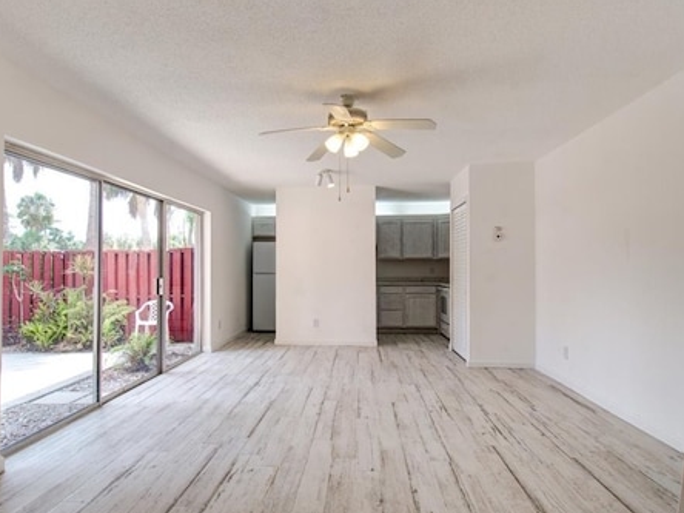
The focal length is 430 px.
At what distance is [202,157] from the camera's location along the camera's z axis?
15.4ft

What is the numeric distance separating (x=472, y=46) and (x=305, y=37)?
2.99ft

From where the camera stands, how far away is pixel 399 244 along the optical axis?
8.09 m

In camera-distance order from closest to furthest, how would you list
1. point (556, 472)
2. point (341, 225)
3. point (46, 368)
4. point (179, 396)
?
point (556, 472), point (46, 368), point (179, 396), point (341, 225)

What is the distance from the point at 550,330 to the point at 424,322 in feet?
10.9

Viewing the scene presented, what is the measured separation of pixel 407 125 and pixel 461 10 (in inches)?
35.4

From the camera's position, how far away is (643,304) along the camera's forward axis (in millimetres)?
3197

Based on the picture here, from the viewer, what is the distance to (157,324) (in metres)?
4.74

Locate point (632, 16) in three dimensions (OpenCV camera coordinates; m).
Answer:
(1.38, -1.14, 2.16)

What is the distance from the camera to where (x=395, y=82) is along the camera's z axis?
112 inches

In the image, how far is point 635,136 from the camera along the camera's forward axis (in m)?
3.28

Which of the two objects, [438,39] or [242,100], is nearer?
[438,39]

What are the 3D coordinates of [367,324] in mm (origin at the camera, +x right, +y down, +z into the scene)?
(366, 1021, 6534)

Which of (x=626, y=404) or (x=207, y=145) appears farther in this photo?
(x=207, y=145)

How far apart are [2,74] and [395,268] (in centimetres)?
696

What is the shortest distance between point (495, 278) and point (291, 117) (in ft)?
10.2

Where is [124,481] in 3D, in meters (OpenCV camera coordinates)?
(-1.20, 1.23, 2.32)

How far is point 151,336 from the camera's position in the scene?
4.63 m

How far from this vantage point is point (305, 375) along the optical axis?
15.5 feet

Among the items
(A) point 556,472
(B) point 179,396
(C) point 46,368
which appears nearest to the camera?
(A) point 556,472

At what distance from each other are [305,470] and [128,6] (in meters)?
2.57

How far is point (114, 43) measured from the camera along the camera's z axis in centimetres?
229

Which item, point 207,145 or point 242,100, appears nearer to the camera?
point 242,100
